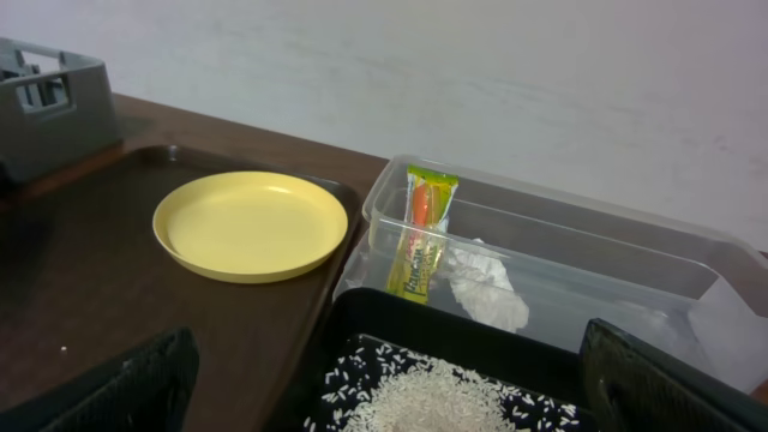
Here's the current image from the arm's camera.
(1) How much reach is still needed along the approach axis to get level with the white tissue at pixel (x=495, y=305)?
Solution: Projected onto the approach axis, the distance from the fingertips to the white tissue at pixel (x=495, y=305) comes to 19.5 cm.
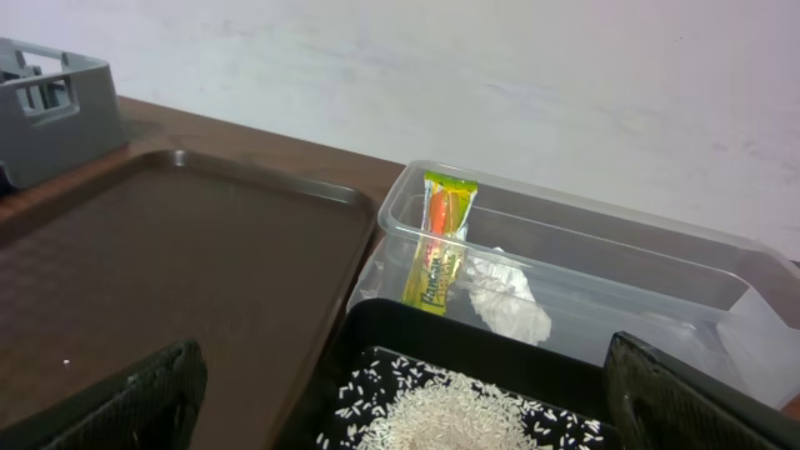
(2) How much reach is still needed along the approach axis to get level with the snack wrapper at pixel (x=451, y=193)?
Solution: Projected onto the approach axis, the distance from the fingertips to the snack wrapper at pixel (x=451, y=193) comes to 25.7 cm.
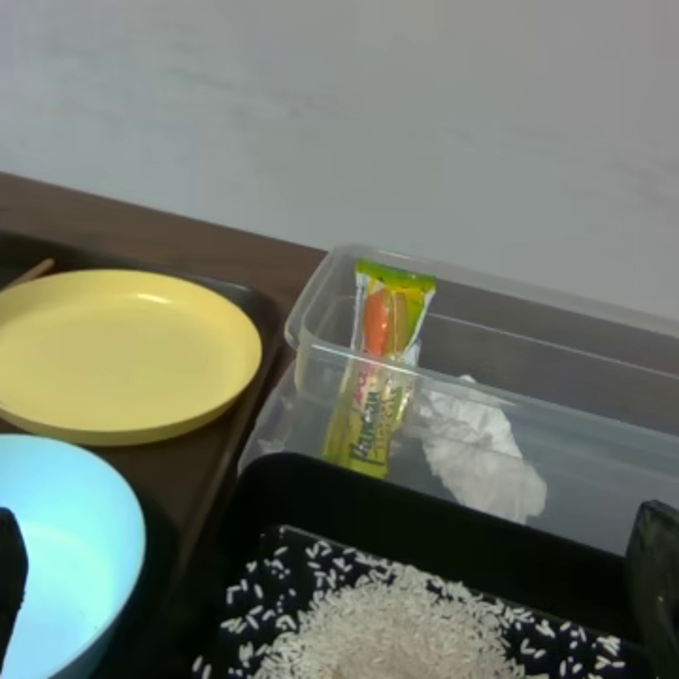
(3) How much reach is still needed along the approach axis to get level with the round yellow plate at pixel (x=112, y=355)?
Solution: Projected onto the approach axis, the distance from the fingertips to the round yellow plate at pixel (x=112, y=355) comes to 28.9 cm.
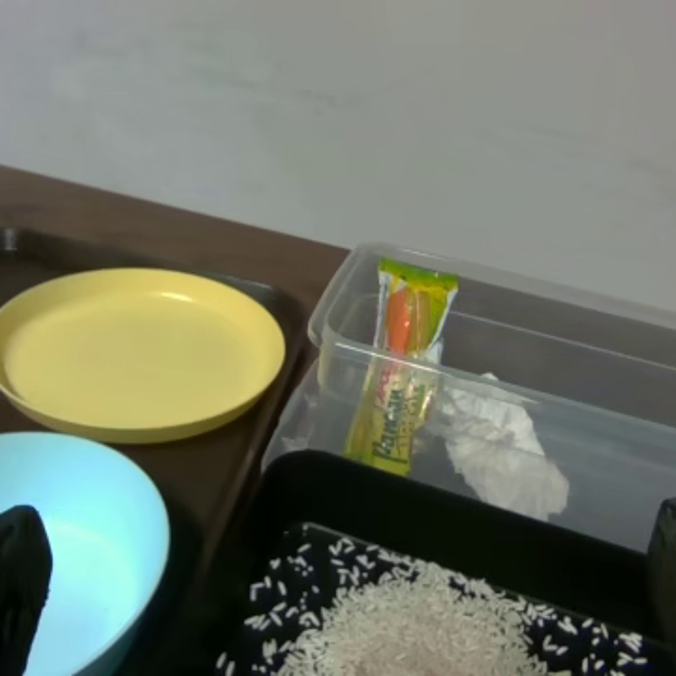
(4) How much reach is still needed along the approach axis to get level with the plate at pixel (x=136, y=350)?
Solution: Projected onto the approach axis, the distance from the fingertips to the plate at pixel (x=136, y=350) comes to 29.4 cm.
